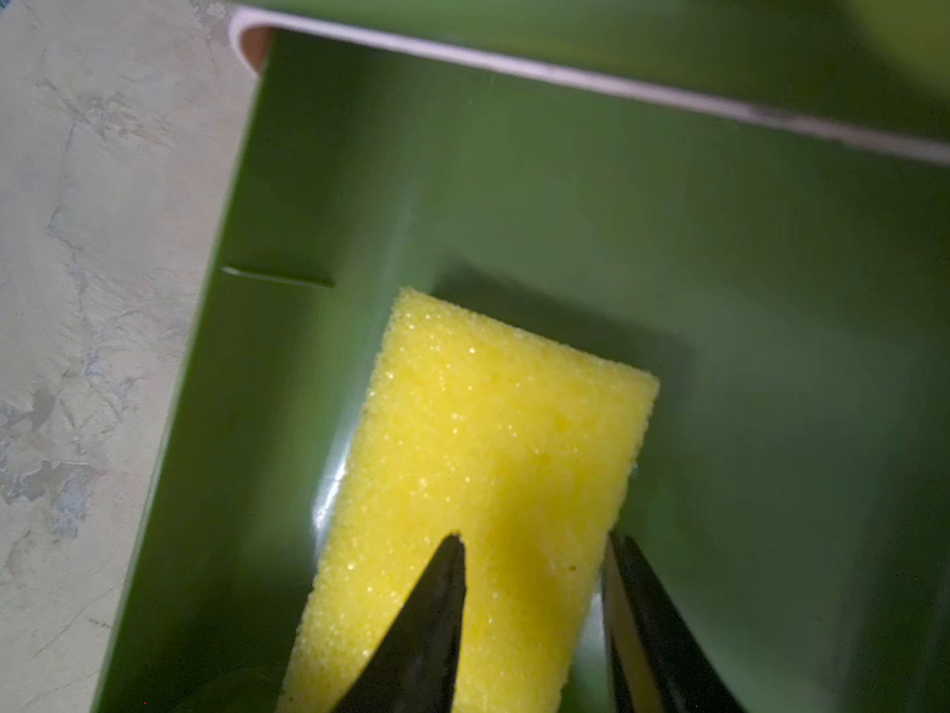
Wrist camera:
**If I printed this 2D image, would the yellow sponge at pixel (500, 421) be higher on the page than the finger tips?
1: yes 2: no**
1: yes

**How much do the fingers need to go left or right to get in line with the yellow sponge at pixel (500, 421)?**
1.0 cm to the left

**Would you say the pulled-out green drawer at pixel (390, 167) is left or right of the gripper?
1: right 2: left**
2: left

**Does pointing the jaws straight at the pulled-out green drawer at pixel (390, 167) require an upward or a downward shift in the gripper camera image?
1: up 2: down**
1: up

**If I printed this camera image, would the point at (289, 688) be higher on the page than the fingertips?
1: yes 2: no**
2: no

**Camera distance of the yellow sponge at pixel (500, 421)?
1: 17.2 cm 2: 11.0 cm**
2: 11.0 cm

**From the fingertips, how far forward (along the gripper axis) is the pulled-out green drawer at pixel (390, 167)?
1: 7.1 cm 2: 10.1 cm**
1: 7.1 cm

